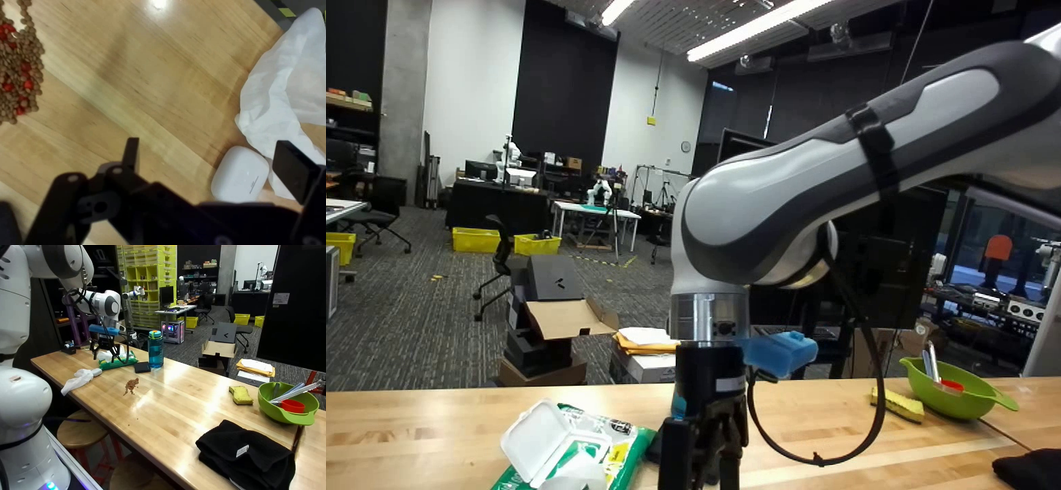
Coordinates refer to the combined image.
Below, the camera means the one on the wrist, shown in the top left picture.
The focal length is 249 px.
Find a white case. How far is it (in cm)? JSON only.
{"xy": [238, 176], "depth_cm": 24.9}
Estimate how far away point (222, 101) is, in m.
0.274
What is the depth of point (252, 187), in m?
0.249
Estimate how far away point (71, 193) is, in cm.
9.7
